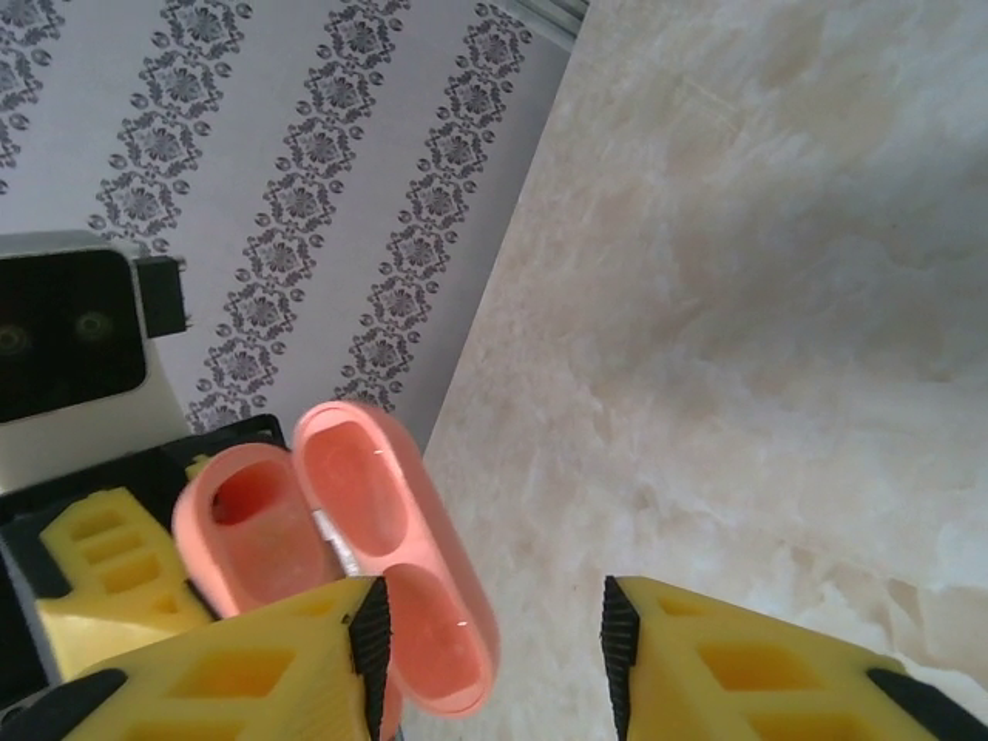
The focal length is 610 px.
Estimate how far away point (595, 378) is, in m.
0.39
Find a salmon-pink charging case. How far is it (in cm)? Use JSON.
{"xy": [358, 462], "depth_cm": 11.6}
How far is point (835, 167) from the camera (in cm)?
26.0
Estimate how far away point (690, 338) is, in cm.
31.2
